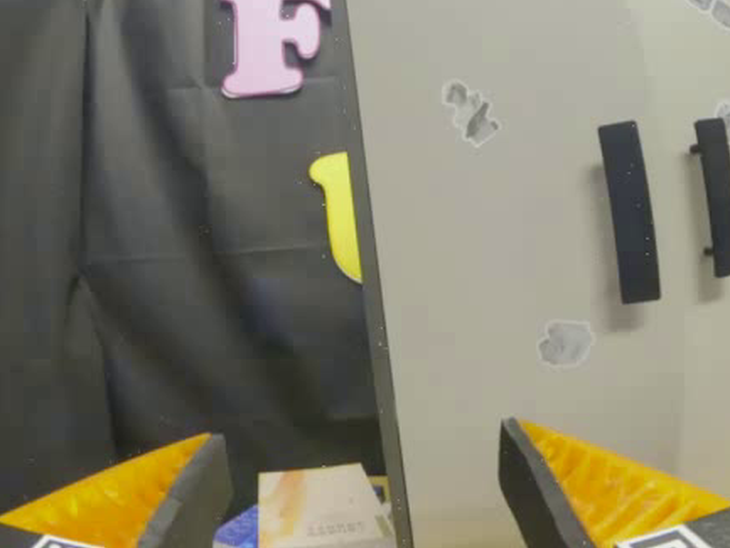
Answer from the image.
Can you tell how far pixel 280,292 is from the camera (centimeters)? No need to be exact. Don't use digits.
One hundred seventeen centimetres.
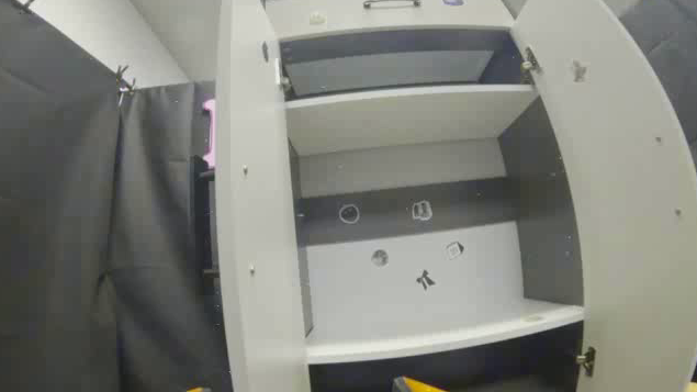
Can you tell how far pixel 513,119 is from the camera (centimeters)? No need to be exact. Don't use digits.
Seventy-one centimetres.
